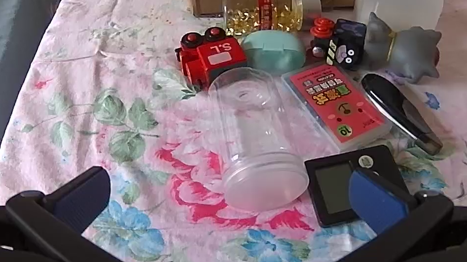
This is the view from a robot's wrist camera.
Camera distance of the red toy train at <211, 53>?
302 millimetres
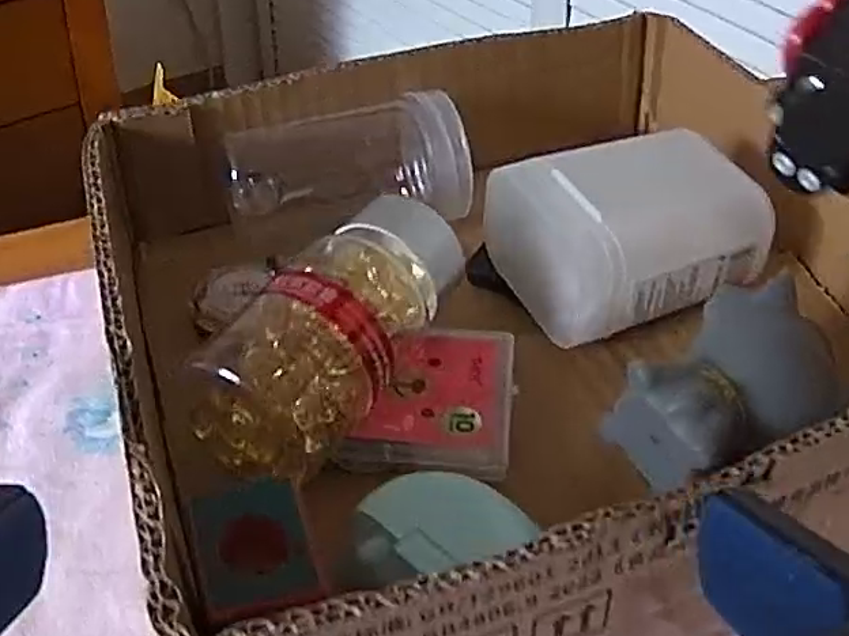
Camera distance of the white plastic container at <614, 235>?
309 millimetres
